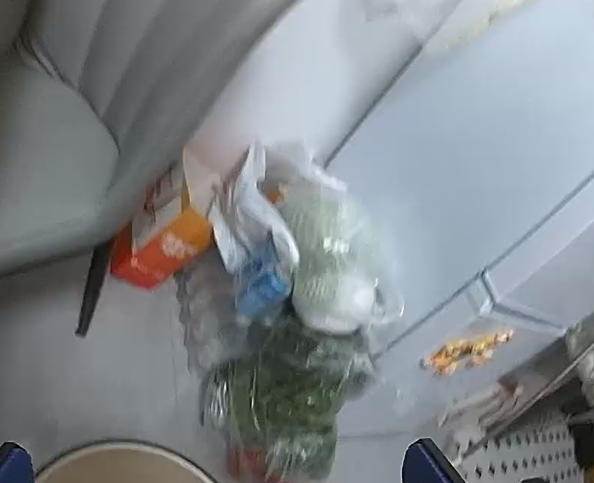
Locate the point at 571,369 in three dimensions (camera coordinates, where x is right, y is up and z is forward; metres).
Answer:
(0.835, -0.332, 1.175)

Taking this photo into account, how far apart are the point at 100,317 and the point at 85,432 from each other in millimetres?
266

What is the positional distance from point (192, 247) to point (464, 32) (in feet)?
2.295

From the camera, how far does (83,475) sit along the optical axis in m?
0.404

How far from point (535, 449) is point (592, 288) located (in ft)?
3.853

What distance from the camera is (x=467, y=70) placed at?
81.7cm

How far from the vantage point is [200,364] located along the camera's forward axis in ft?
3.175

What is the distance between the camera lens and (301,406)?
0.793 metres

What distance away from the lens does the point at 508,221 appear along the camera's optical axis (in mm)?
716

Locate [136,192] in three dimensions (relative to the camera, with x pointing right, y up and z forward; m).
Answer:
(-0.198, 0.065, 0.559)

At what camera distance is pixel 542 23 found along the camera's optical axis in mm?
687

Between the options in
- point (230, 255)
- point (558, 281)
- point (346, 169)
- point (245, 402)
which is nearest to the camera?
point (558, 281)

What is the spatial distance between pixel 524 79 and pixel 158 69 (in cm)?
59.9

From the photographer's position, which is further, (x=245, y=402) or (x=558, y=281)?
(x=245, y=402)

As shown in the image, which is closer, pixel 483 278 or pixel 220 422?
pixel 483 278

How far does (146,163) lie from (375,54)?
2.099 ft

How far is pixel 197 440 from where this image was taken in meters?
0.886

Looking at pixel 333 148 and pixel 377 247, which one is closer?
pixel 377 247

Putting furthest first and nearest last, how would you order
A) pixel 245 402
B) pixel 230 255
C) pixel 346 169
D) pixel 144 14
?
pixel 346 169 > pixel 230 255 > pixel 245 402 > pixel 144 14

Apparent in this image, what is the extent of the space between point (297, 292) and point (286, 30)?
1.709 ft

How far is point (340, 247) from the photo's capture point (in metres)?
0.817

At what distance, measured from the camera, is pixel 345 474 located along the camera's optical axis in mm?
1058

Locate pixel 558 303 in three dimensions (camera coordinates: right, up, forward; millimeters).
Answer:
(526, -100, 819)
